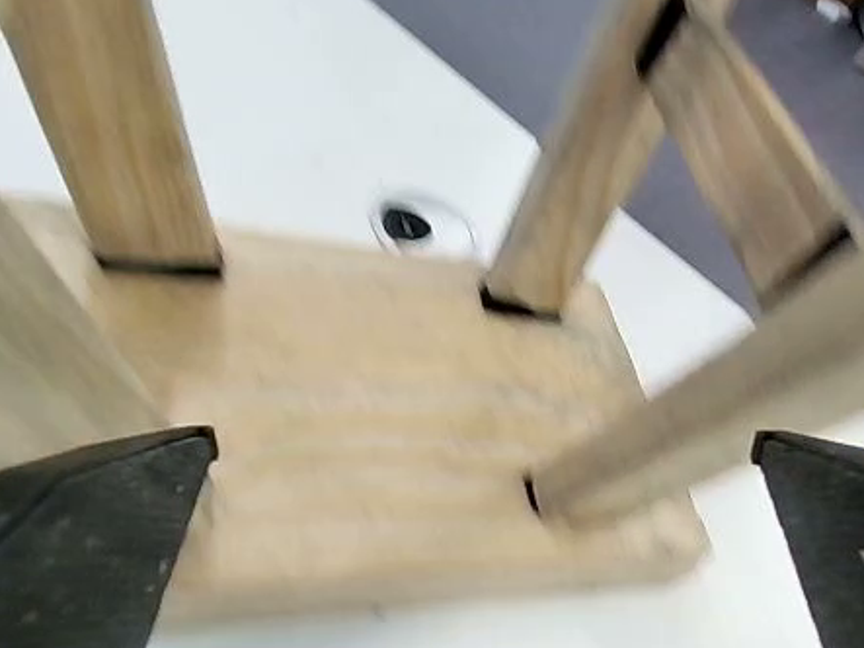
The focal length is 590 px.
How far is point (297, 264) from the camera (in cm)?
22.9
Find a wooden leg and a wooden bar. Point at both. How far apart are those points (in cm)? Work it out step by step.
Wooden leg: at (82, 30), depth ≈ 15.4 cm
Wooden bar: at (601, 139), depth ≈ 20.1 cm
Difference across the image ≈ 14.5 cm
Depth difference = 20.1 - 15.4 = 4.7 cm
Distance = √(difference across the image² + depth difference²) = √(14.5² + 4.7²) = 15.2 cm
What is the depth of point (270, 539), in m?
0.17
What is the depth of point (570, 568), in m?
0.19
